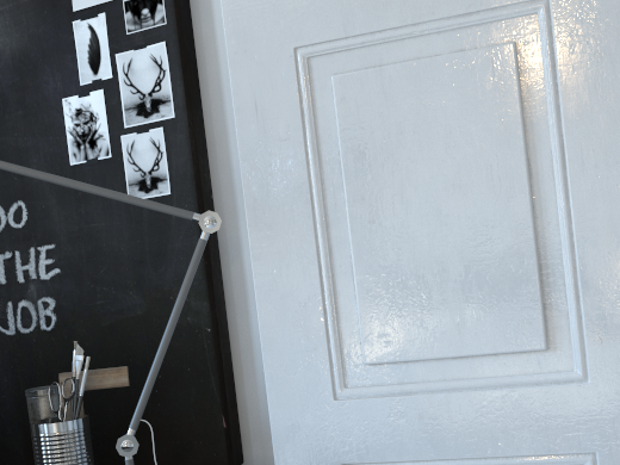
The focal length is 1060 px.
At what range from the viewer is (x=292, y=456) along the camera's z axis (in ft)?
6.02

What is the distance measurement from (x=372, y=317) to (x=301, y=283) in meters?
0.14

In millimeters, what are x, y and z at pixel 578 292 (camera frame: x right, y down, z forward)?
(423, 97, 1697)

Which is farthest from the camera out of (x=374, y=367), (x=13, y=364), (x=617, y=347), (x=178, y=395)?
(x=13, y=364)

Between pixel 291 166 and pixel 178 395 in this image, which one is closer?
pixel 291 166

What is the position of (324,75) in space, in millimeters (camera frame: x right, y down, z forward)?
(24, -264, 1826)

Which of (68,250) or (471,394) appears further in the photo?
(68,250)

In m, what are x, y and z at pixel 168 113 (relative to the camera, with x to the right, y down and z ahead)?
(-0.28, -0.23, 2.07)

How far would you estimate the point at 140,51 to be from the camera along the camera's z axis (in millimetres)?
2096

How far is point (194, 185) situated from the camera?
6.73 feet

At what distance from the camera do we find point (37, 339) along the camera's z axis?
223 centimetres

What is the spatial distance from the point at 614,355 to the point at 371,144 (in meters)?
0.52

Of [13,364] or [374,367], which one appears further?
[13,364]

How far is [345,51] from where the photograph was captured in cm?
182

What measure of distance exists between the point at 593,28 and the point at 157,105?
830mm

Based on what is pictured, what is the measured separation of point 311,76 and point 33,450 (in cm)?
90

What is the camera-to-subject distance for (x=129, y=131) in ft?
6.93

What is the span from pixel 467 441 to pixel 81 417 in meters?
0.74

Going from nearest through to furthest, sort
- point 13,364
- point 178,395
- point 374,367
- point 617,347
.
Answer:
point 617,347
point 374,367
point 178,395
point 13,364

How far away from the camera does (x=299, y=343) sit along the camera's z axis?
6.01ft

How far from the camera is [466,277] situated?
5.73 ft

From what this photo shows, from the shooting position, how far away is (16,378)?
226 cm

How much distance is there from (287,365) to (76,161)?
0.67 meters
